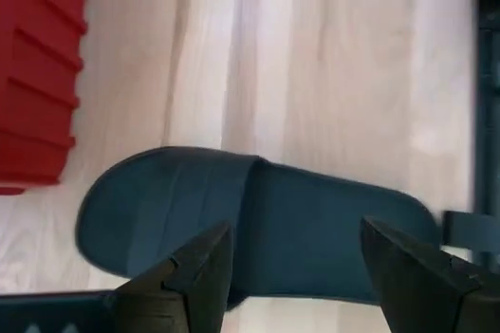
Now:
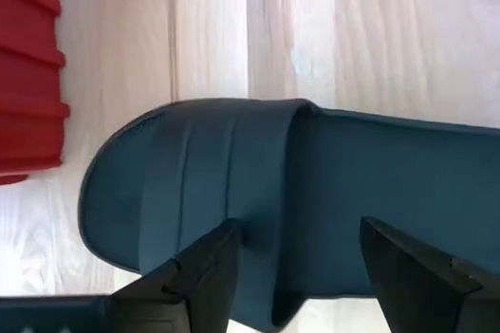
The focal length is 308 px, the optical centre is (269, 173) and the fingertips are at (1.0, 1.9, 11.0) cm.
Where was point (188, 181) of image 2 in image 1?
[175, 204]
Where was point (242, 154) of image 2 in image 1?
[215, 186]
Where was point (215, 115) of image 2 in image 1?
[201, 159]
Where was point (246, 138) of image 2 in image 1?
[218, 176]
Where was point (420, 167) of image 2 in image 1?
[332, 207]
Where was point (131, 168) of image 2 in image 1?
[125, 191]
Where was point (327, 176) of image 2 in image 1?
[270, 209]
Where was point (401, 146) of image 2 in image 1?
[321, 193]
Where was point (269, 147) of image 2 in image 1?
[233, 184]
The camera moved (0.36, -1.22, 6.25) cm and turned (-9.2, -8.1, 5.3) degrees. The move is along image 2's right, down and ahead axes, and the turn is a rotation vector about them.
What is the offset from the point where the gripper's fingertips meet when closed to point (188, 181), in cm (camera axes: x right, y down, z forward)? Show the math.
Same point in image 1: (175, 204)
Lens distortion: small
Corrected for the turn = (175, 204) rotated by (9.2, 8.1, -5.3) degrees = (222, 160)
Disparity in x = 222 - 188 = 34 px
Pixels from centre = 222 - 269 = -47 px
Depth = (focal length * move right - pixels from centre * move ahead) / disparity = (308 * 0.36 - (-47) * 6.25) / 34 = (110.88 - (-293.75)) / 34 = 404.63 / 34 = 11.9 cm
Right of the camera = (x - centre x) * depth / focal length = (188 - 269) * 11.9 / 308 = -3.1 cm
Down from the camera = (y - centre y) * depth / focal length = (181 - 173) * 11.9 / 308 = 0.3 cm
From the fingertips = (right, down, depth) - fingertips = (-3.1, 0.3, 11.9) - (1.0, 1.9, 11.0) = (-4.1, -1.6, 0.9) cm
Between the fingers? maybe
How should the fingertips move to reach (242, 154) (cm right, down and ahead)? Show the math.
Same point in image 1: (215, 186)
Lens distortion: small
Corrected for the turn = (215, 186) rotated by (9.2, 8.1, -5.3) degrees = (258, 139)
Disparity in x = 258 - 242 = 16 px
Pixels from centre = 258 - 269 = -11 px
Depth = (focal length * move right - pixels from centre * move ahead) / disparity = (308 * 0.36 - (-11) * 6.25) / 16 = (110.88 - (-68.75)) / 16 = 179.63 / 16 = 11.2 cm
Right of the camera = (x - centre x) * depth / focal length = (242 - 269) * 11.2 / 308 = -1.0 cm
Down from the camera = (y - centre y) * depth / focal length = (154 - 173) * 11.2 / 308 = -0.7 cm
From the fingertips = (right, down, depth) - fingertips = (-1.0, -0.7, 11.2) - (1.0, 1.9, 11.0) = (-2.0, -2.6, 0.2) cm
Between the fingers? no
